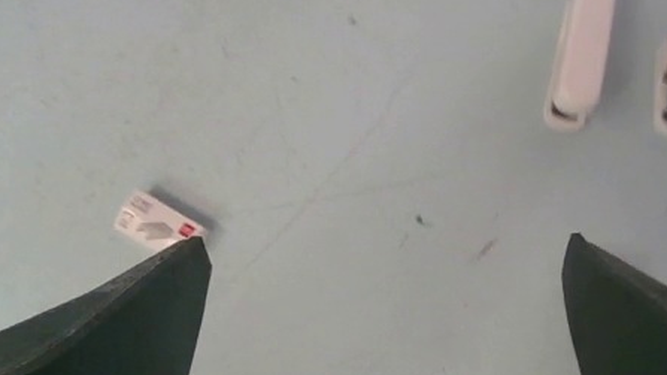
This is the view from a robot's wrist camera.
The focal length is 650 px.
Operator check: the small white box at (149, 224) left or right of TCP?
Left
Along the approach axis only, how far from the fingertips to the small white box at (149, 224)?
About 16.1 centimeters
